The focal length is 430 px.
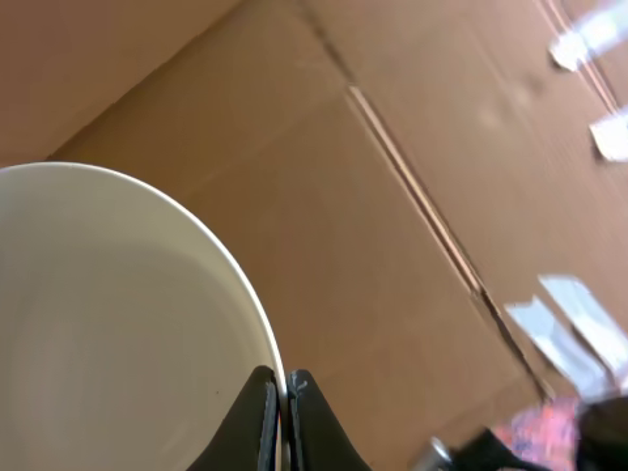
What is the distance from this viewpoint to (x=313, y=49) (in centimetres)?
64.2

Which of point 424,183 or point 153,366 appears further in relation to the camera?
point 424,183

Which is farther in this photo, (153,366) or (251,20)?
(251,20)

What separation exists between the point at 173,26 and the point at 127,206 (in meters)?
0.514

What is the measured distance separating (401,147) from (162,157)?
0.375 m

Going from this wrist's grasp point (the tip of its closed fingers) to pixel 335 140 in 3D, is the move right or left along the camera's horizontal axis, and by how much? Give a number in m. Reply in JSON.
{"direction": "right", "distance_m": 0.040}

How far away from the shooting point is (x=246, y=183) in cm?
67.1

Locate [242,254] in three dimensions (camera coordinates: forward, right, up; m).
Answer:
(0.687, -0.117, -0.031)

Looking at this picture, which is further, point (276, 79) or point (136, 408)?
point (276, 79)

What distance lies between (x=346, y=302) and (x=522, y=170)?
33.5 centimetres

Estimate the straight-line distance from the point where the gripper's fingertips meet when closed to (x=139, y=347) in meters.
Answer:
0.058

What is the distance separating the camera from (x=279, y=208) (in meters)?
0.676

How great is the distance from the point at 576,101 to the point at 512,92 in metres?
0.093

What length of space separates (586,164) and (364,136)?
1.086 ft

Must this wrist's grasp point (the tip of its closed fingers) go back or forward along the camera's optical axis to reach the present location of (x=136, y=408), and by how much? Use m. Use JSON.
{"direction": "forward", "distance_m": 0.030}

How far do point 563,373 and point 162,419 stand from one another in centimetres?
74.6

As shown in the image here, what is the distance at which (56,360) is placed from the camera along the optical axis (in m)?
0.127

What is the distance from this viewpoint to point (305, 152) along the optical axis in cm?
66.3

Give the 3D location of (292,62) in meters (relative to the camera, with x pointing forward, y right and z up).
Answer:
(0.645, -0.034, 0.263)

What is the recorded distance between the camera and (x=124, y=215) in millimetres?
133

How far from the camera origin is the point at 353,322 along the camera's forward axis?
27.55 inches

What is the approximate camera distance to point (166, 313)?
13.2 cm

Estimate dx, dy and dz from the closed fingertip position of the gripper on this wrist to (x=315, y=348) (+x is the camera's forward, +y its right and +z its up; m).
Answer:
(0.613, 0.010, -0.154)

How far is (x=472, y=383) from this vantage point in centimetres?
71.0

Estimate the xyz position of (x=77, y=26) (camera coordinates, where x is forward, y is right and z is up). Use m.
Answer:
(0.423, -0.246, 0.218)
